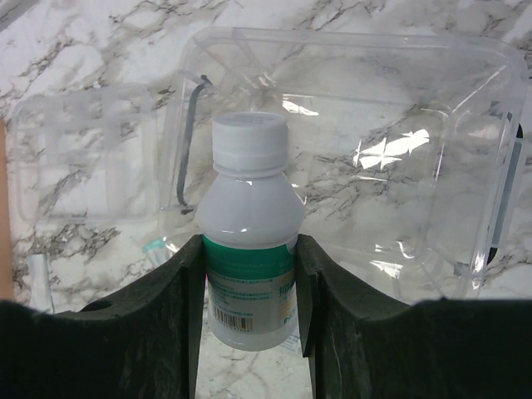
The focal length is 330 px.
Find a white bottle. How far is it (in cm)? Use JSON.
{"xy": [250, 215], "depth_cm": 11.8}
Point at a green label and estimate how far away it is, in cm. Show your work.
Location: (229, 262)
Edges: (207, 256), (292, 265)
Apparent size = √((292 − 207)² + (265 − 256)²) = 85 px
Physical size ≈ 3.4 cm
Distance = focal length × physical size / apparent size = 330 × 3.4 / 85 = 13.2 cm
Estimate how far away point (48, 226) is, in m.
0.438
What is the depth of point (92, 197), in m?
0.413
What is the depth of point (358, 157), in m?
0.318
